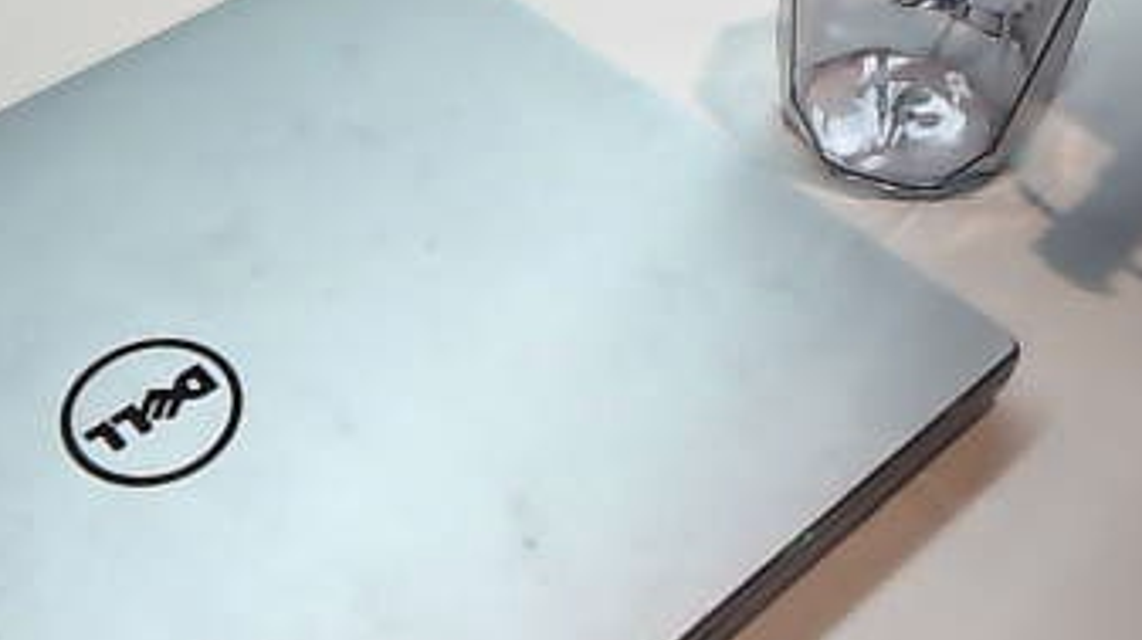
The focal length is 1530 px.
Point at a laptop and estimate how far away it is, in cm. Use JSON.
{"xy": [347, 336], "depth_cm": 35.4}
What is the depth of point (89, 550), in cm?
31.5
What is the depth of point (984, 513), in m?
0.337
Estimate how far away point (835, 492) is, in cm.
32.0
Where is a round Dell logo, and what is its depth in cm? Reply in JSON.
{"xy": [150, 411], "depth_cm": 34.0}
